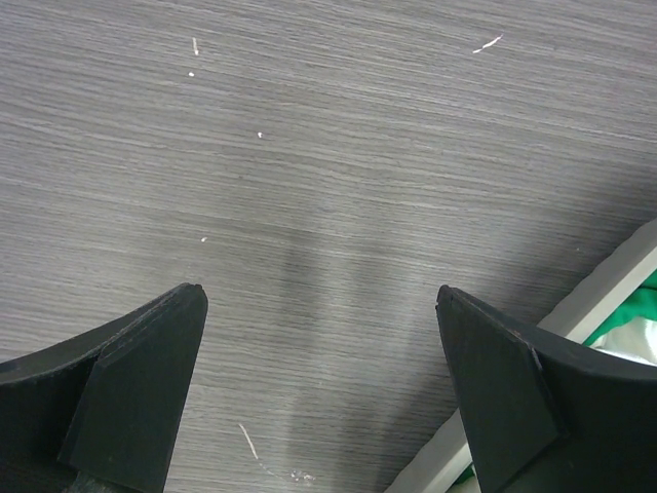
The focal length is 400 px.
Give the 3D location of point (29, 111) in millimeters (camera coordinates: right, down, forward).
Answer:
(-179, -82, 237)

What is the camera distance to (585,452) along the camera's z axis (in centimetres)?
6.8

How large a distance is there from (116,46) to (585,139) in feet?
1.000

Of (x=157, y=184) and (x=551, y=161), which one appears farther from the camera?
(x=551, y=161)

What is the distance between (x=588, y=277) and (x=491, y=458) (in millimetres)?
188

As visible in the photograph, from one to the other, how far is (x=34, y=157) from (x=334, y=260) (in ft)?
0.619

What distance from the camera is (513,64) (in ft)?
0.862

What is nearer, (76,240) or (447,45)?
(76,240)

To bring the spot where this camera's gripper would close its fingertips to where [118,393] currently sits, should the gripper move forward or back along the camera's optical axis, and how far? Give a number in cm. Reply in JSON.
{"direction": "back", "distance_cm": 6.1}

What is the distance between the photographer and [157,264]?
0.789 ft

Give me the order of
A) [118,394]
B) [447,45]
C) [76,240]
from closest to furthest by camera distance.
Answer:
1. [118,394]
2. [76,240]
3. [447,45]

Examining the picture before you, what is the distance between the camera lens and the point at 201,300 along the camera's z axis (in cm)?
15.1

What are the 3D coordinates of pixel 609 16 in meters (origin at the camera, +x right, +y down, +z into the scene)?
(0.189, -0.156, 0.269)

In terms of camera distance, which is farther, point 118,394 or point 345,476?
point 345,476

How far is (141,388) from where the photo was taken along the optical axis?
99 millimetres

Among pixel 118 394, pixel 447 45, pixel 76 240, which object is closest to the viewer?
pixel 118 394

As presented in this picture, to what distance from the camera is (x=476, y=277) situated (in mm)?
256

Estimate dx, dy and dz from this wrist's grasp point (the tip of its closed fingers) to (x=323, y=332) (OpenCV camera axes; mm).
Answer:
(0, 33, 98)

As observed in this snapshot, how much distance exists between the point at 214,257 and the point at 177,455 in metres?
0.120

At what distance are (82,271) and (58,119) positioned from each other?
0.302 feet

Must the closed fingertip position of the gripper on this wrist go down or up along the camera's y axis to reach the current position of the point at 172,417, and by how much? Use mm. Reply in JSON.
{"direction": "down", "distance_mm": 32}

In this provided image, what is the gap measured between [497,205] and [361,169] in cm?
9.1

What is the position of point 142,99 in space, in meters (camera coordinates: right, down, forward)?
(-0.114, -0.091, 0.243)

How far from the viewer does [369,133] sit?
25.3 cm

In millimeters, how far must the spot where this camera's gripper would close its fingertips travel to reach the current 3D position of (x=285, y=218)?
108

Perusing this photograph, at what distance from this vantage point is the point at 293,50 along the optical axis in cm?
25.1

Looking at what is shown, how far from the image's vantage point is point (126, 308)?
238 mm
